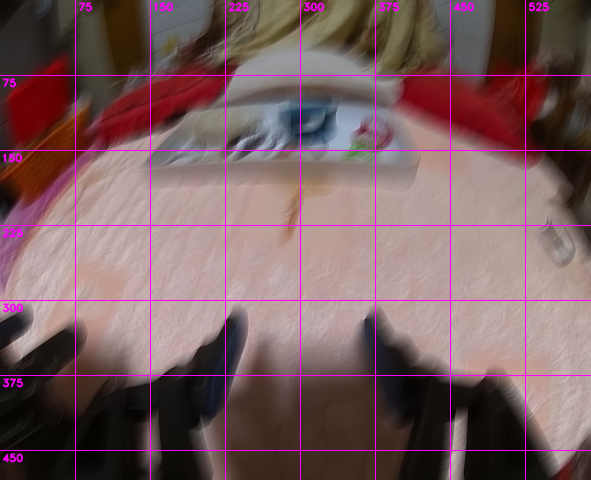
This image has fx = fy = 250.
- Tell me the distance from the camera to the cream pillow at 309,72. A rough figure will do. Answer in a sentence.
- It's about 43 centimeters away.
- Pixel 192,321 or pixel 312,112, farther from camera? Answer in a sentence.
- Pixel 312,112 is further.
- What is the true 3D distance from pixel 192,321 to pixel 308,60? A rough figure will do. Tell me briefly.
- Close to 53 centimeters.
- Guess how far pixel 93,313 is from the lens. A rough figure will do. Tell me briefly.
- About 16 centimeters.
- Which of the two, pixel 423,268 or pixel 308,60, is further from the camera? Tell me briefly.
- Looks like pixel 308,60.
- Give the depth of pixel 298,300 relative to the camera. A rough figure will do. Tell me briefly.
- Depth: 17 centimeters.
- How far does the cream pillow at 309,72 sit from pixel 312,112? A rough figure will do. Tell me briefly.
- roughly 21 centimeters
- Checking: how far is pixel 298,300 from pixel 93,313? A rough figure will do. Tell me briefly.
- Roughly 19 centimeters.
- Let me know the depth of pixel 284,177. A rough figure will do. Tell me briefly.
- Estimated at 27 centimeters.
